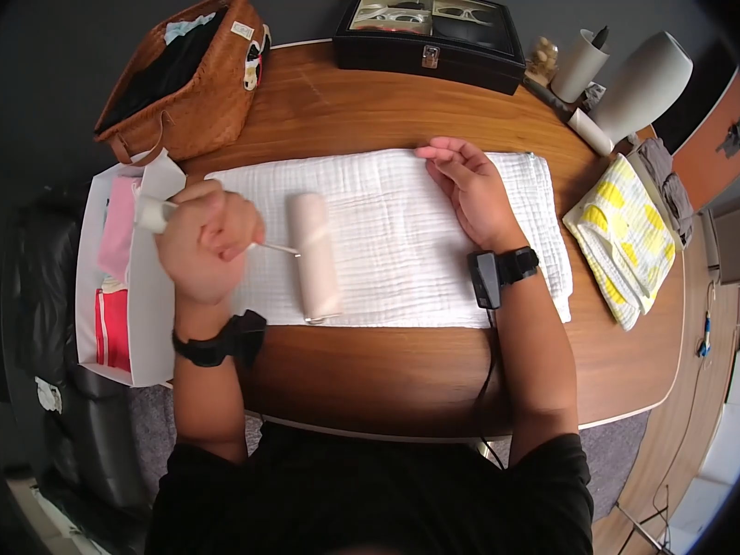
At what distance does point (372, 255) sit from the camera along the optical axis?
1.224 ft

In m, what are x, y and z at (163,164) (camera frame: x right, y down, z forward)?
(-0.337, -0.186, 0.347)

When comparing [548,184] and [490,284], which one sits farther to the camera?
[548,184]

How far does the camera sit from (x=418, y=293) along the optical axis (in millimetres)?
361

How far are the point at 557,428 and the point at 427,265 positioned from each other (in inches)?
10.84

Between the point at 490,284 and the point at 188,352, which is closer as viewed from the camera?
the point at 188,352

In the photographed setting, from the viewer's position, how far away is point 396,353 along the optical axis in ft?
1.250

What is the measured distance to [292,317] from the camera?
0.375 meters

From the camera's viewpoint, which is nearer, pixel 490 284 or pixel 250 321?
pixel 250 321

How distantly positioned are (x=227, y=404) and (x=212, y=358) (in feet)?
0.262

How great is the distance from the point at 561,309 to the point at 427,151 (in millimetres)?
298

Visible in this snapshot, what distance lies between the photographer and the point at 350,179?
1.255 feet

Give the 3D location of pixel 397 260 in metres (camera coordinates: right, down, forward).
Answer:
(0.036, -0.022, 0.370)

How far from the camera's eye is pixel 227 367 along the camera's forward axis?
0.280m

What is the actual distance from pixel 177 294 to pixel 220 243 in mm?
71

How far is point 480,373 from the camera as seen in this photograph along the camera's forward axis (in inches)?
14.27

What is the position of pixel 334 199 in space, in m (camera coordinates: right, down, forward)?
(-0.050, -0.110, 0.389)

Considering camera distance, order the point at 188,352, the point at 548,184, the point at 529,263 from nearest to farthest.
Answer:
1. the point at 188,352
2. the point at 529,263
3. the point at 548,184

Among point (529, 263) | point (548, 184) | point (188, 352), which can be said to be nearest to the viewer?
point (188, 352)

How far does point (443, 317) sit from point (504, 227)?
0.137 m

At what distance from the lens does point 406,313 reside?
356mm

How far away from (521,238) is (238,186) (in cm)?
40.7

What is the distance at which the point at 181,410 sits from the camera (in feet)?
0.876
